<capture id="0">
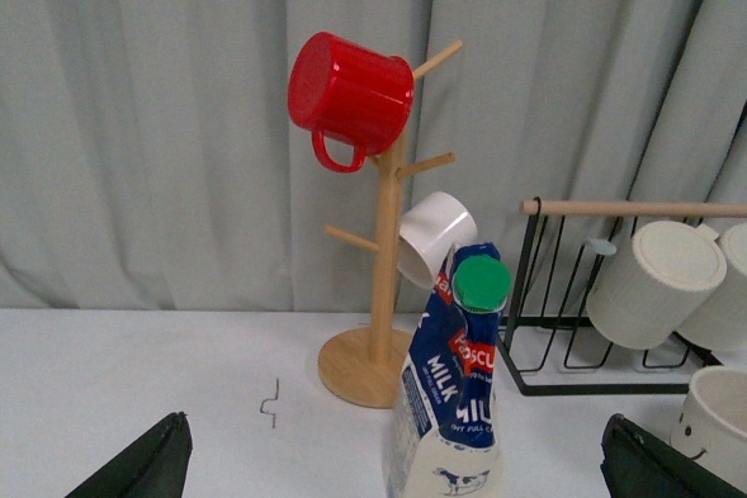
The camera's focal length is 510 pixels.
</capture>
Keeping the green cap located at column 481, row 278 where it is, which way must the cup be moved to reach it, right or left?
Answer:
right
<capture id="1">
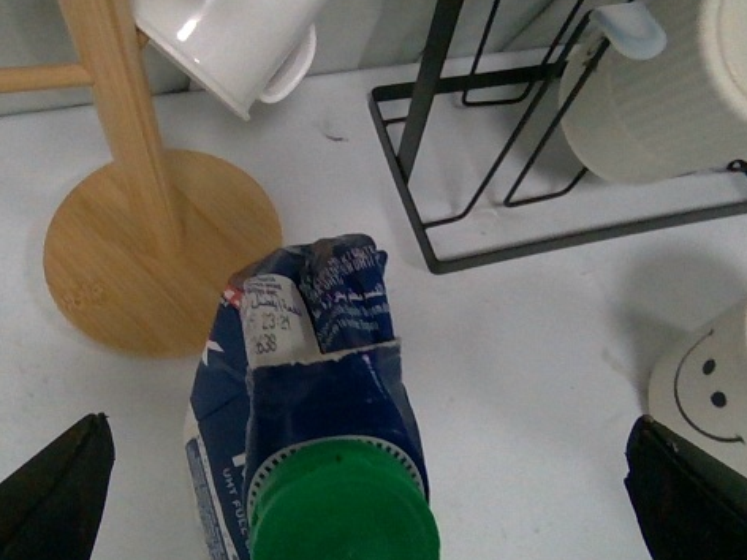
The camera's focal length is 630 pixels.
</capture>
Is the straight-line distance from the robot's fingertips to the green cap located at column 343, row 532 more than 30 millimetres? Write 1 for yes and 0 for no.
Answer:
0
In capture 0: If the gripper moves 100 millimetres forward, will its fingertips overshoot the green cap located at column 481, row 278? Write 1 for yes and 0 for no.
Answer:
0
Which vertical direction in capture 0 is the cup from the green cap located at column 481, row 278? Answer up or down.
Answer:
up
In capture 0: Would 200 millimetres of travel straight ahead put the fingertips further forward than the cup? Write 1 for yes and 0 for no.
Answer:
0
